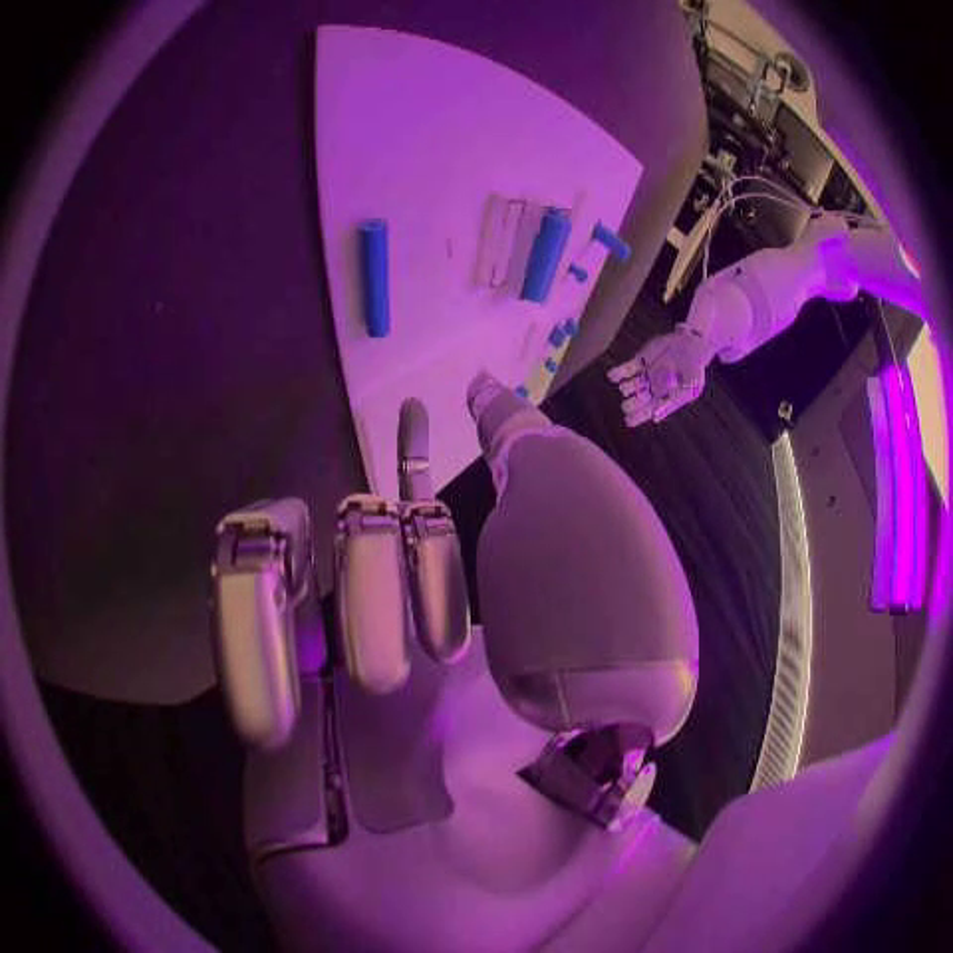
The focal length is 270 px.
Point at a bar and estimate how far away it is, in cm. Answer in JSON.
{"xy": [374, 274], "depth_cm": 11.0}
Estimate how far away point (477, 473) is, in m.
0.462
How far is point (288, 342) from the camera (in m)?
0.113
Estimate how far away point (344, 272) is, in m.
0.111
